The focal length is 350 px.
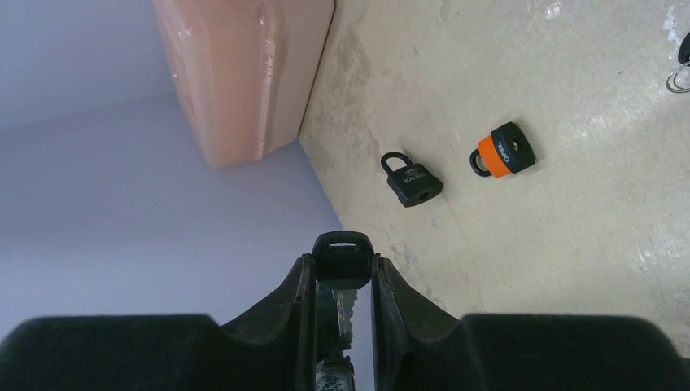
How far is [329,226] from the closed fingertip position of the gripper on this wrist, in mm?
702

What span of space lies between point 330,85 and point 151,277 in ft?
1.698

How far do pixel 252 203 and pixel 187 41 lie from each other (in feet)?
1.390

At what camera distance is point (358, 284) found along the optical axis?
0.150 metres

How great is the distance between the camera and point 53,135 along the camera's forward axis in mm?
719

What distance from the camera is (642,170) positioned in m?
0.259

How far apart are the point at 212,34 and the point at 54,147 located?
1.744 feet

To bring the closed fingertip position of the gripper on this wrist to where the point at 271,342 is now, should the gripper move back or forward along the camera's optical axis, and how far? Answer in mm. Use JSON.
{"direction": "back", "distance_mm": 89}

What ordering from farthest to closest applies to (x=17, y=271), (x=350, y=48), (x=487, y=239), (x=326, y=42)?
(x=17, y=271) > (x=326, y=42) > (x=350, y=48) > (x=487, y=239)

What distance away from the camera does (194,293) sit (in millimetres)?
723

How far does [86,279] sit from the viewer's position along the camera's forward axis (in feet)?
2.201

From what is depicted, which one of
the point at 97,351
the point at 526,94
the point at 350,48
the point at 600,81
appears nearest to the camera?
the point at 97,351

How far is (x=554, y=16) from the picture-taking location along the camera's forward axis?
26.9cm

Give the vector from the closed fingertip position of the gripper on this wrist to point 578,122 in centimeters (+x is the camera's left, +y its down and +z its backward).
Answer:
(-18.6, -8.9, -13.6)

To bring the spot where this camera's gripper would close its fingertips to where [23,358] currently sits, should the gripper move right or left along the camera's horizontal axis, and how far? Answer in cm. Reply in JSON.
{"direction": "left", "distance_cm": 2.8}

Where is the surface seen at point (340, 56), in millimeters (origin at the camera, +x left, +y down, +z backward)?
(17, -223, -548)

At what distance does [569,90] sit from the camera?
0.281 metres

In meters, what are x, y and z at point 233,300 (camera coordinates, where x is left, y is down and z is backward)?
(0.248, 0.212, -0.743)

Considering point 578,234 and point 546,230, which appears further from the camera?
point 546,230

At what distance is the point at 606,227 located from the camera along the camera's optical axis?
0.298 metres

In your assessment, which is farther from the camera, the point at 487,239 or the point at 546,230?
the point at 487,239

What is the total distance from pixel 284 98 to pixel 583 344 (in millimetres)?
650

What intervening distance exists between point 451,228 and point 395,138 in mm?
149

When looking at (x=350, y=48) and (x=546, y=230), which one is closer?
(x=546, y=230)

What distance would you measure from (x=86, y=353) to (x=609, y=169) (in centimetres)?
33.9

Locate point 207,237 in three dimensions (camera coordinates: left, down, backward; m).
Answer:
(0.309, 0.080, -0.758)

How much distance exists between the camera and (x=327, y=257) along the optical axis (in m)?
0.146
